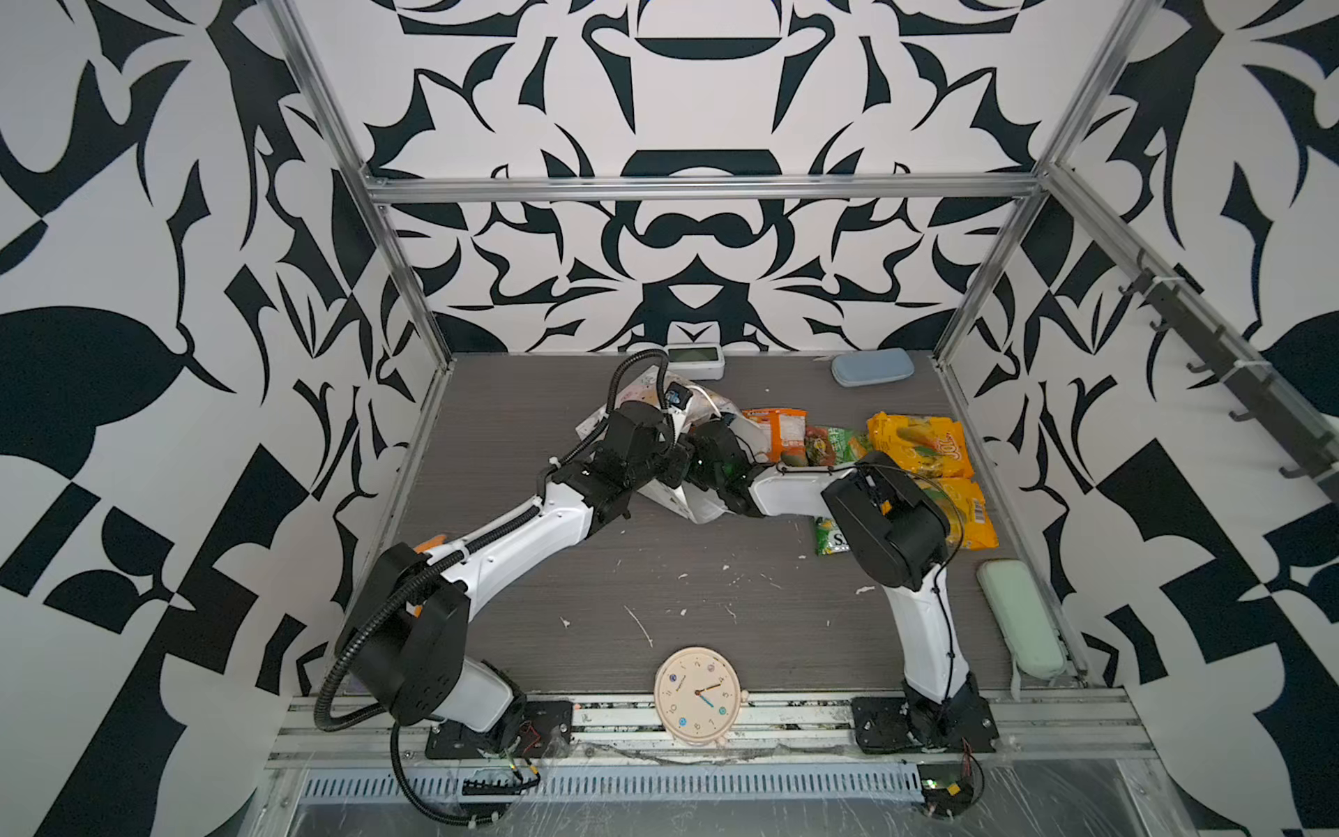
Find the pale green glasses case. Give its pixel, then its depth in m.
(1031, 630), 0.813 m
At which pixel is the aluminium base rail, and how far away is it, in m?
(1050, 745), 0.738 m
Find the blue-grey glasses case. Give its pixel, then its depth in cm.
(849, 369), 117.5 cm
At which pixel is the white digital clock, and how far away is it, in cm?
(704, 360), 125.3 cm
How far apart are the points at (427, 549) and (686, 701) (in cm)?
47.2
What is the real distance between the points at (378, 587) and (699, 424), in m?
0.509
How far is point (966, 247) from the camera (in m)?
1.062
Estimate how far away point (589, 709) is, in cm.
78.1
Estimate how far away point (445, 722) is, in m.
0.753
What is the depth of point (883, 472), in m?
0.596
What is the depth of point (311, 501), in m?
0.838
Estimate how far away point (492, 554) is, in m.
0.489
